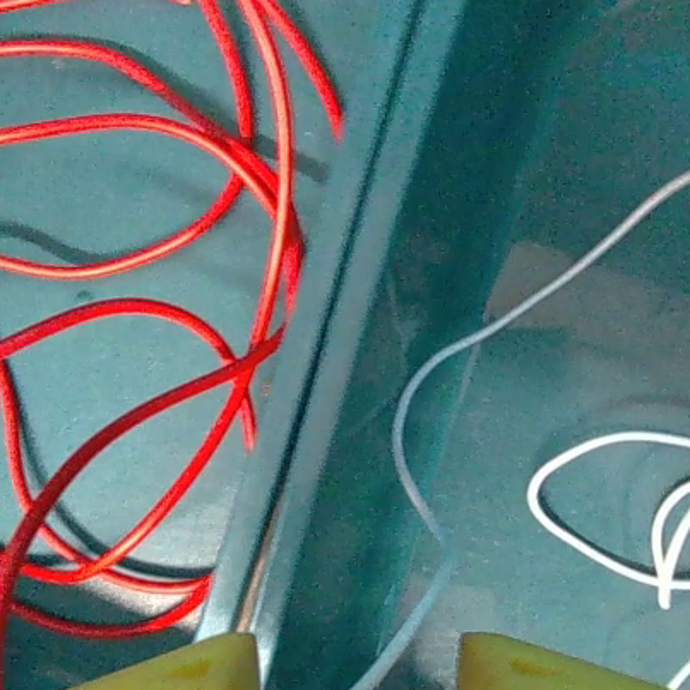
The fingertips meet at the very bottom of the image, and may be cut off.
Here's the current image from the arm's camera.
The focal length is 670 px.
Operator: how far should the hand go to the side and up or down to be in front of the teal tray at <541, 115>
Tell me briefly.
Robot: Correction is 0.041 metres right and 0.067 metres up.
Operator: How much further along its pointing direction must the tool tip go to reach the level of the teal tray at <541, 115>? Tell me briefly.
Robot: Something like 0.092 metres.
